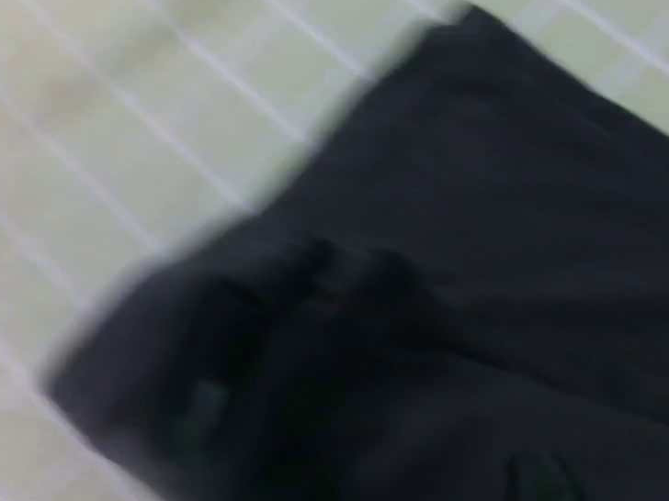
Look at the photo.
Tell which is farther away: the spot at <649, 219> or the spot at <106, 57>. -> the spot at <106, 57>
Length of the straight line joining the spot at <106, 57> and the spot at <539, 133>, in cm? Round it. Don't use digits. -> twenty-one centimetres
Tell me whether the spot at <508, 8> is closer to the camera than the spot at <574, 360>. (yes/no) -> no
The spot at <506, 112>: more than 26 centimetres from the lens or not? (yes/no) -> yes
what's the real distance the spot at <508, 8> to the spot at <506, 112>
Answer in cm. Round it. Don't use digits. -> five centimetres
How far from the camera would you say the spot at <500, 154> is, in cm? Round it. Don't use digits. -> thirty-five centimetres
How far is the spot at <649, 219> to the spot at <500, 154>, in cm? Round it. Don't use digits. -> seven centimetres
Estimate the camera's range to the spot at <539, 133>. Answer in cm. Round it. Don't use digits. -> thirty-five centimetres
